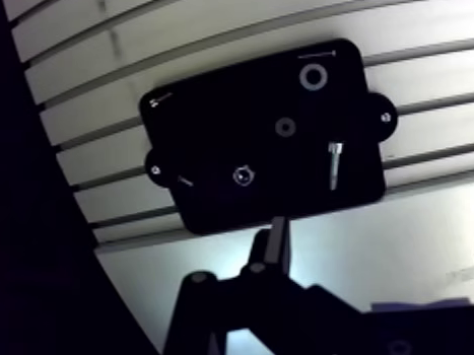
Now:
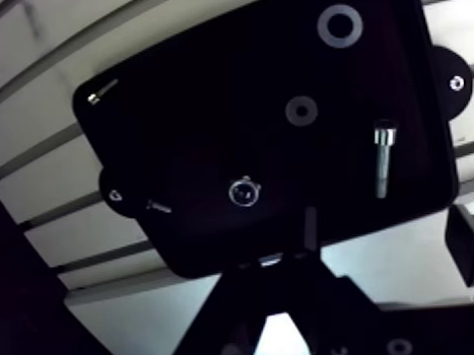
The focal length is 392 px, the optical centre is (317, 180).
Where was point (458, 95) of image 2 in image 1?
[386, 126]
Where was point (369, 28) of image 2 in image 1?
[332, 79]
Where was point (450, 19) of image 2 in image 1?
[385, 76]
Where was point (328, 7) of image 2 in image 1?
[307, 64]
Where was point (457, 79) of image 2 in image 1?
[386, 115]
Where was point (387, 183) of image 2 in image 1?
[337, 179]
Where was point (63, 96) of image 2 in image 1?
[129, 98]
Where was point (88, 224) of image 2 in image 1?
[128, 190]
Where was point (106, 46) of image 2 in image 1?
[165, 70]
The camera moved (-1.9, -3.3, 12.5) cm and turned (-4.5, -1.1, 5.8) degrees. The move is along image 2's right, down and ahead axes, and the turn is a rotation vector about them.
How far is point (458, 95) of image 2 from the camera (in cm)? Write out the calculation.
Match in image 1: (386, 126)
Lens distortion: too large to triangulate
Estimated depth: about 20.7 cm
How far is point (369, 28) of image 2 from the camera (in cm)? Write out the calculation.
Match in image 1: (332, 79)
Lens distortion: too large to triangulate
Estimated depth: about 19.1 cm
